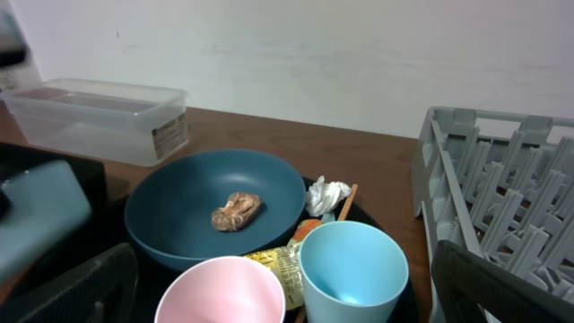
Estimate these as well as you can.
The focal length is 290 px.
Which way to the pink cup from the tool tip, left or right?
left
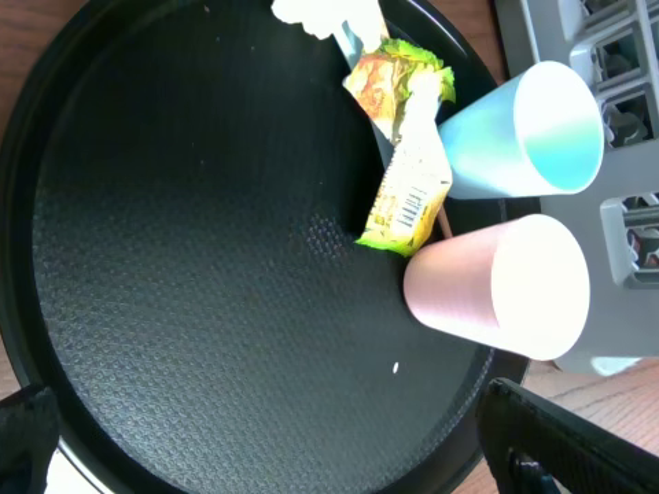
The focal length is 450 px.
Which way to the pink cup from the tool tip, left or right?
right
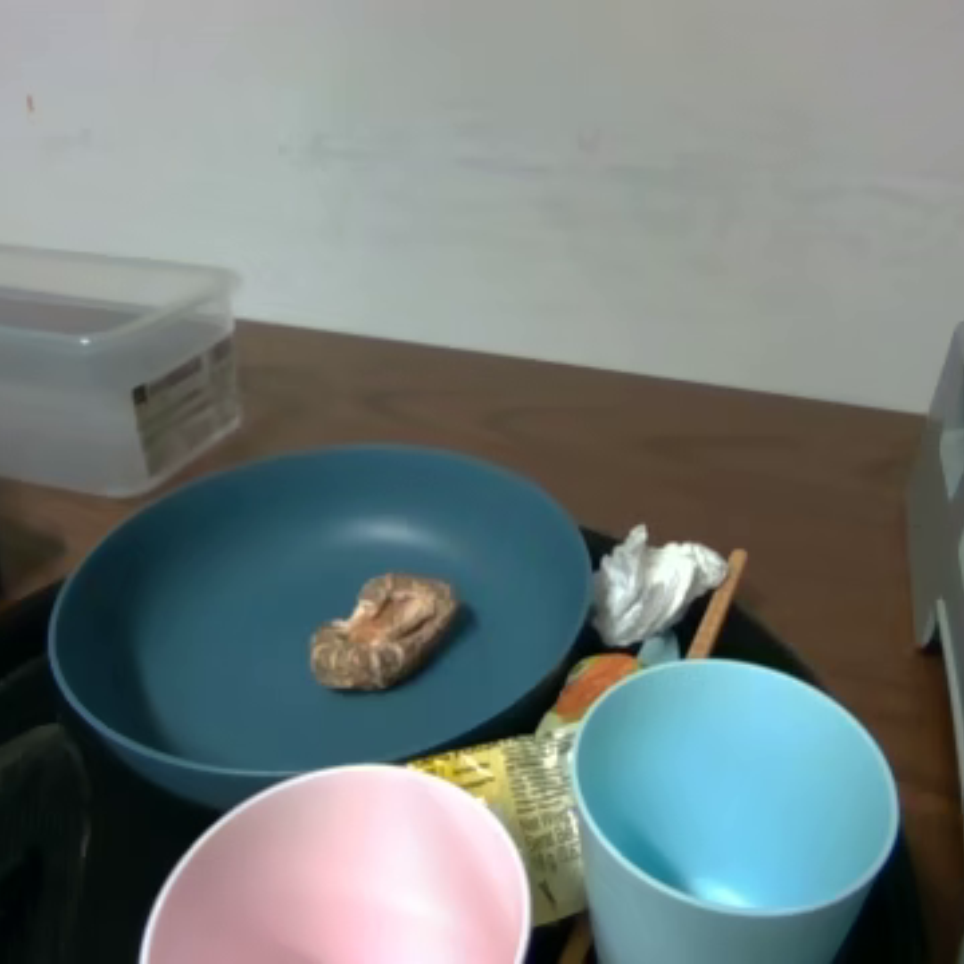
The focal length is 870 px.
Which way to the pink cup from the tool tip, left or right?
left
